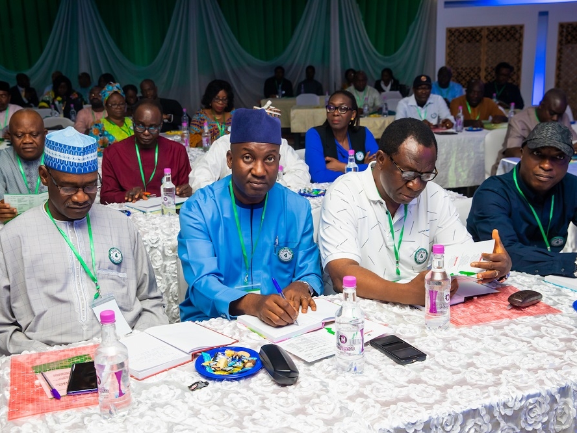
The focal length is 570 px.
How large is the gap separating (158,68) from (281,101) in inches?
132

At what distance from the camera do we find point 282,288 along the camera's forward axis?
2.46 metres

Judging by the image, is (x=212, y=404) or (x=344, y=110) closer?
(x=212, y=404)

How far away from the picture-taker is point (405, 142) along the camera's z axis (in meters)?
2.32

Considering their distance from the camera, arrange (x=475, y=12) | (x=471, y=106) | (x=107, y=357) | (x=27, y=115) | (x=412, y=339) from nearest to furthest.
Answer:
(x=107, y=357) → (x=412, y=339) → (x=27, y=115) → (x=471, y=106) → (x=475, y=12)

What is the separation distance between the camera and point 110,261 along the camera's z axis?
2.32m

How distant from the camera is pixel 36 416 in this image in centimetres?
143

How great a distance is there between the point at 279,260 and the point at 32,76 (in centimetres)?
1170

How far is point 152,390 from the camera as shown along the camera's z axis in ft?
5.07

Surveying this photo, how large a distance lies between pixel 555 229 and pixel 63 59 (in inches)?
472

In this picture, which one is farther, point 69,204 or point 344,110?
point 344,110

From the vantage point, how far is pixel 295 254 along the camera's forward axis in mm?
2584

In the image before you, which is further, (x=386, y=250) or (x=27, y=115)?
(x=27, y=115)

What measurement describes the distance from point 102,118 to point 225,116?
1320 millimetres

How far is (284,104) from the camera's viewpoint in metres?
11.6

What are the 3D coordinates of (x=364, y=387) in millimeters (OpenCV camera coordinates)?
(208, 464, 1557)

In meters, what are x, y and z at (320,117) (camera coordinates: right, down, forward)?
(0.56, -1.73, 10.00)

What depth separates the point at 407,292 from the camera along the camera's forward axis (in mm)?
2087

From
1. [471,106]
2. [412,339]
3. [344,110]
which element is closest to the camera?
[412,339]

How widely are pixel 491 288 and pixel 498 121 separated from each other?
637 cm

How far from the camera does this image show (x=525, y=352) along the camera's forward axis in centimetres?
175

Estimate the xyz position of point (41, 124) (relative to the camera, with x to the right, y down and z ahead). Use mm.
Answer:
(-1497, -557, 3479)

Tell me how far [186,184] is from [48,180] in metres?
2.05
